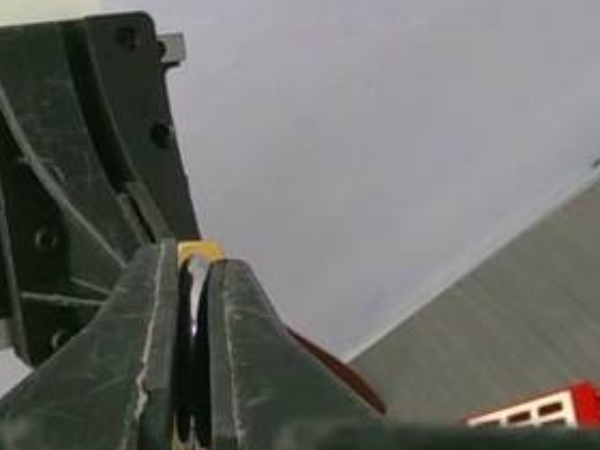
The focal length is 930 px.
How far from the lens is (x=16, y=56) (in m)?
0.247

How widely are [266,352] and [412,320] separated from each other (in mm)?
741

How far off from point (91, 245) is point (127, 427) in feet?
0.567

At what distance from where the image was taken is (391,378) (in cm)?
79.4

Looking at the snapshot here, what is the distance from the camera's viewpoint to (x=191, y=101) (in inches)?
30.57

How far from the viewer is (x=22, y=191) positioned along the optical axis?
25.5cm

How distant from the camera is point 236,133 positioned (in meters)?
0.801

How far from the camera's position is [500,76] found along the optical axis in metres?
0.856

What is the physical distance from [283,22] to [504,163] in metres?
0.263

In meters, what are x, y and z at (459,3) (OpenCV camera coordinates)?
(0.137, -0.195, 0.815)

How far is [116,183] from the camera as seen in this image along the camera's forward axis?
24.9 centimetres

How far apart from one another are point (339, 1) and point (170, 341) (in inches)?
27.89

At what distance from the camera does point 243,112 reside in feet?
2.609

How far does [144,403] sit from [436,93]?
2.564ft

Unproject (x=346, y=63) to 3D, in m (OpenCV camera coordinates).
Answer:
(0.037, -0.141, 0.806)

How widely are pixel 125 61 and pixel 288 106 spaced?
54.9 centimetres

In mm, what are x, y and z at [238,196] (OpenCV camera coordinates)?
(-57, -27, 824)

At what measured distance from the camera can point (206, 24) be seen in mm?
754
